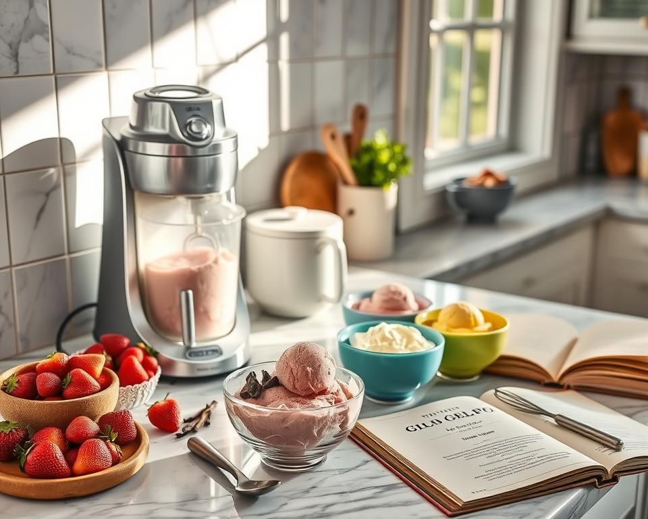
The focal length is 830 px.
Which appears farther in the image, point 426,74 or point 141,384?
point 426,74

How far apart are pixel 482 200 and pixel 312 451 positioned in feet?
4.79

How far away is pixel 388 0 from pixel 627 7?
1075 millimetres

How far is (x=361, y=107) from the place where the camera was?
1.95 m

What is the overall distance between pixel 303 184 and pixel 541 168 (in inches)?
51.1

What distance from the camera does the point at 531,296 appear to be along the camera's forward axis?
2.42 meters

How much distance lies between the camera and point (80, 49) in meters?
1.36

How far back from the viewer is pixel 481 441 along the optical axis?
1.06m

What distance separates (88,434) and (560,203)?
203 centimetres

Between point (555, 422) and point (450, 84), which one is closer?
point (555, 422)

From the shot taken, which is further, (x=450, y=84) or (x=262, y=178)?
(x=450, y=84)

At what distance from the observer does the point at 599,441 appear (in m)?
1.07

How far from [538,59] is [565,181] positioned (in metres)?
0.46

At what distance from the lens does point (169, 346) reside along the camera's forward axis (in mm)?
1271

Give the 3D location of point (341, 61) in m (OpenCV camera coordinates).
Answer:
(0.04, -0.47, 1.96)

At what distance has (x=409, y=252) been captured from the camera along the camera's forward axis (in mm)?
2074

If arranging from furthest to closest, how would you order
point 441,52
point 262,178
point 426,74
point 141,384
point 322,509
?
point 441,52 → point 426,74 → point 262,178 → point 141,384 → point 322,509

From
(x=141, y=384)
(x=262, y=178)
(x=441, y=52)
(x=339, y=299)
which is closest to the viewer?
(x=141, y=384)

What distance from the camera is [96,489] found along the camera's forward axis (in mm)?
939

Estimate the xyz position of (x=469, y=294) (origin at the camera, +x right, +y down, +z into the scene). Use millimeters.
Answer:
(292, 71, 1668)

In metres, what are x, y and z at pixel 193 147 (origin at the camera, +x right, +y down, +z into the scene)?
(-0.19, -0.16, 1.21)

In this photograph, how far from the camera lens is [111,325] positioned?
52.0 inches

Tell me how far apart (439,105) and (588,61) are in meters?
0.76
